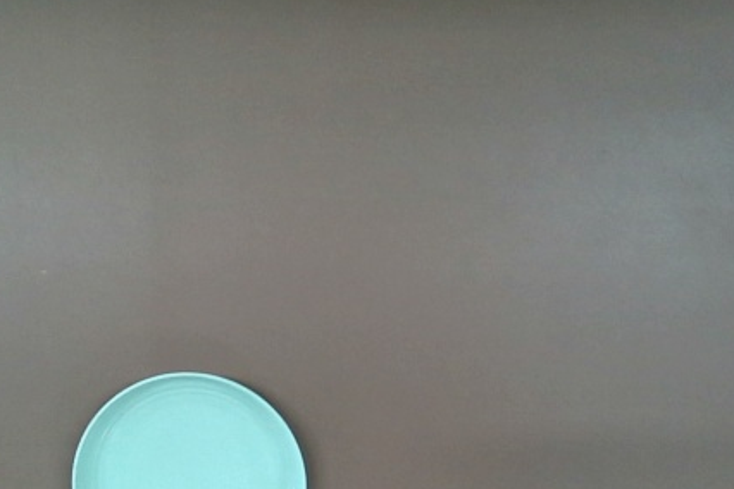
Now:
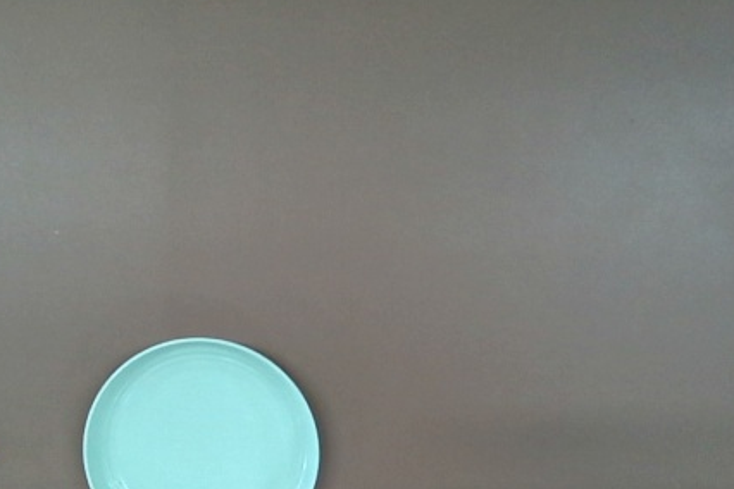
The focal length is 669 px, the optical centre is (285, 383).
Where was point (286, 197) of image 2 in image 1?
[268, 233]
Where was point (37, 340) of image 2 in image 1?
[25, 377]
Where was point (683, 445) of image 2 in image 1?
[669, 468]
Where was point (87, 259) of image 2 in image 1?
[73, 297]
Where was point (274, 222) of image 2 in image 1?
[257, 258]
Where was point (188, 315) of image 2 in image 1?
[174, 351]
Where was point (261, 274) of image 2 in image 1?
[245, 309]
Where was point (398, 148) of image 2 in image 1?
[377, 184]
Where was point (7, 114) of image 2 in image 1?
out of view
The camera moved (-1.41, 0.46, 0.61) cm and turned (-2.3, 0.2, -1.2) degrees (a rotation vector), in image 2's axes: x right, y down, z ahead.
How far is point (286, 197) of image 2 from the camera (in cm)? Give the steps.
Match in image 1: (268, 233)
Lens distortion: small
With the camera's turn undone = (268, 233) rotated by (2.3, -0.2, 1.2) degrees = (269, 204)
Disparity in x = 269 − 286 = -17 px
Pixels from centre = 269 − 285 = -16 px
Depth = (focal length × move right − pixels from centre × move ahead) ÷ disparity = (669 × (-1.41) − (-16) × 0.61) ÷ (-17) = (-943.29 − (-9.76)) ÷ (-17) = -933.53 ÷ (-17) = 54.9 cm
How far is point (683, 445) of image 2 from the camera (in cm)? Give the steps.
Match in image 1: (669, 468)
Lens distortion: small
With the camera's turn undone = (669, 468) rotated by (2.3, -0.2, 1.2) degrees = (663, 449)
Disparity in x = 663 − 683 = -20 px
Pixels from centre = 663 − 285 = 378 px
Depth = (focal length × move right − pixels from centre × move ahead) ÷ disparity = (669 × (-1.41) − 378 × 0.61) ÷ (-20) = (-943.29 − 230.58) ÷ (-20) = -1173.87 ÷ (-20) = 58.7 cm
